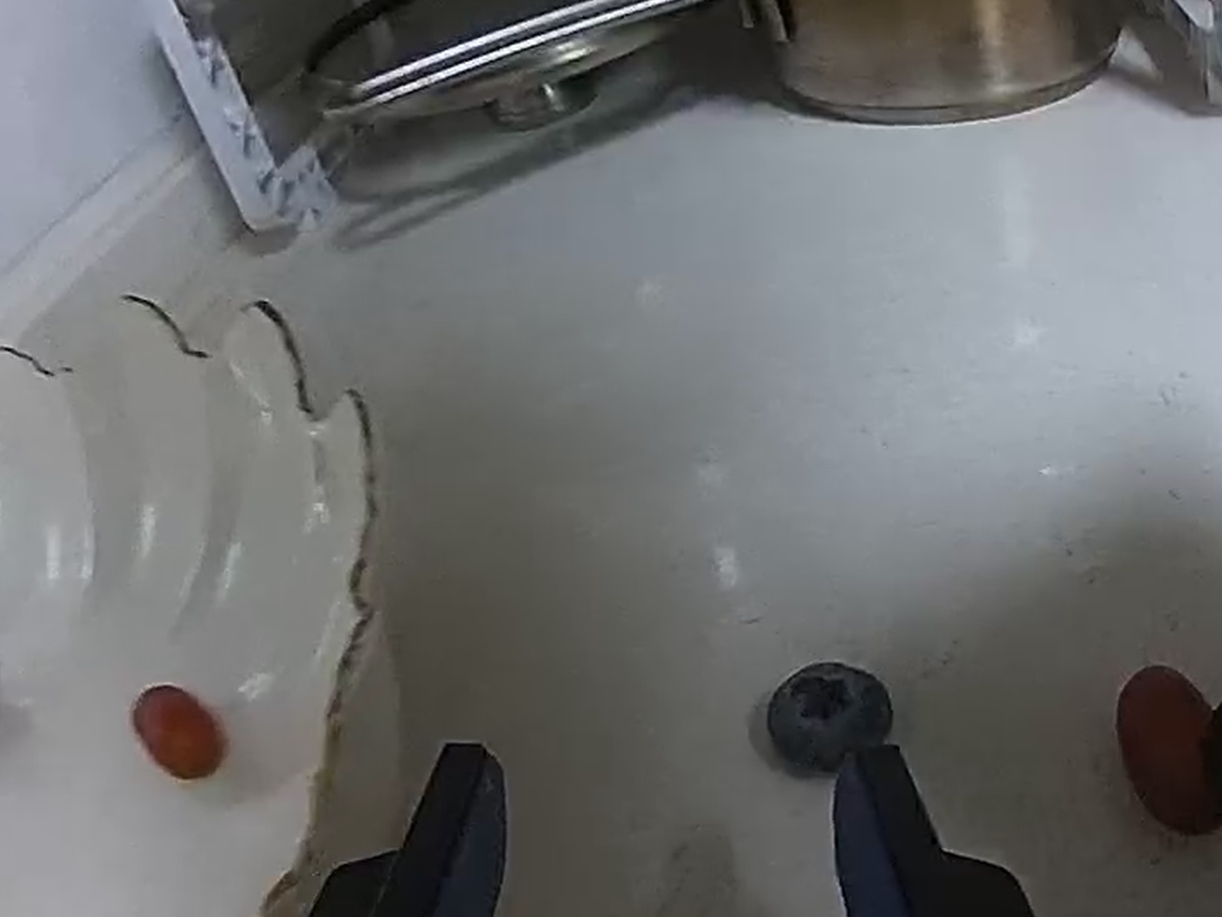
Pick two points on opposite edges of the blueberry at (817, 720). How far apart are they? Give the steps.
True span ≈ 2.4 cm
Opposite edges: (767, 750), (881, 683)
Span in pixels = √((881 - 767)² + (750 - 683)²) = 132 px
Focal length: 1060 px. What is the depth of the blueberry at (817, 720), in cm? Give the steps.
Distance = focal length × true span / span in pixels = 1060 × 2.4 / 132 = 19.3 cm
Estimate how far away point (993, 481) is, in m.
0.235
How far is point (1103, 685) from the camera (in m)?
0.190
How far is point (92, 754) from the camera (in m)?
0.232
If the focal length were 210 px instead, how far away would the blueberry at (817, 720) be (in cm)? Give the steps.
Distance = focal length × true span / span in pixels = 210 × 2.4 / 132 = 3.8 cm
